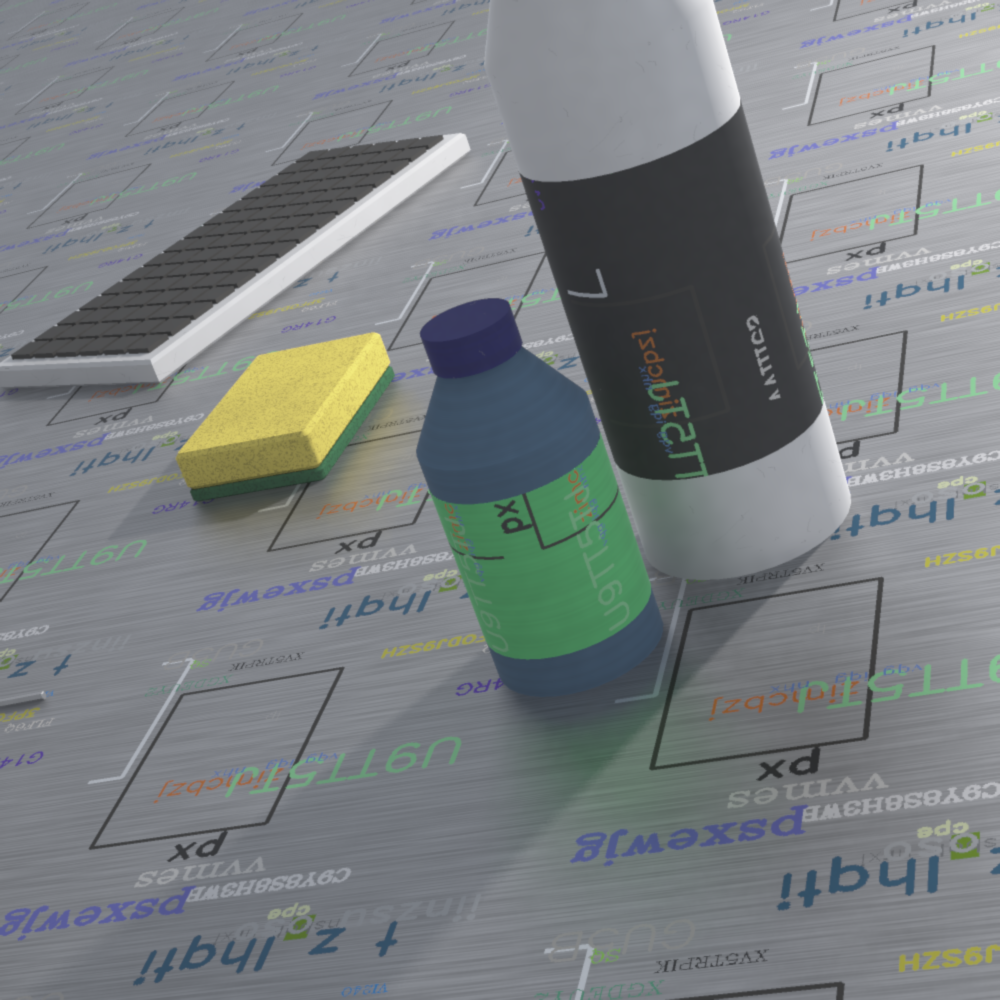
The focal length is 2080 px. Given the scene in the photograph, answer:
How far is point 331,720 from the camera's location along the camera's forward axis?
2.346 feet

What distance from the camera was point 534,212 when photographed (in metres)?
0.685

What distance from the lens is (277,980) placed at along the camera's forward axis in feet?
1.944

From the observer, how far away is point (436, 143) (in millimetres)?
1277

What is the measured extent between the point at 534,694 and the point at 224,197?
77.1 centimetres

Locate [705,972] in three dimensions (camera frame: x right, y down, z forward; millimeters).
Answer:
(53, 122, 537)

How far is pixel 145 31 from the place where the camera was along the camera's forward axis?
204.6 cm

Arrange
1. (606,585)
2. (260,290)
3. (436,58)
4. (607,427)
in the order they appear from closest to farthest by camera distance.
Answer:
1. (606,585)
2. (607,427)
3. (260,290)
4. (436,58)

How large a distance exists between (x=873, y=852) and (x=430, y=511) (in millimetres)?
323

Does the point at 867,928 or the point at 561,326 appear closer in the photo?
the point at 867,928

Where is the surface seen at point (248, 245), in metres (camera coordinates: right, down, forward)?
(-0.146, -0.147, 1.206)

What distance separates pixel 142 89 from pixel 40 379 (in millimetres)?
717

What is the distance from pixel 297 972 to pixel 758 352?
24.9 cm

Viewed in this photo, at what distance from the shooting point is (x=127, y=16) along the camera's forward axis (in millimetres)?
2160

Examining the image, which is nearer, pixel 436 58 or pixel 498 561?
pixel 498 561

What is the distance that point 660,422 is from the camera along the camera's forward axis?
2.271ft

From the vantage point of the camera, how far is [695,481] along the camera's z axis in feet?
2.294

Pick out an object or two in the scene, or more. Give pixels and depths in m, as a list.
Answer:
- sponge [286,418]: 0.915 m
- keyboard [229,266]: 1.176 m
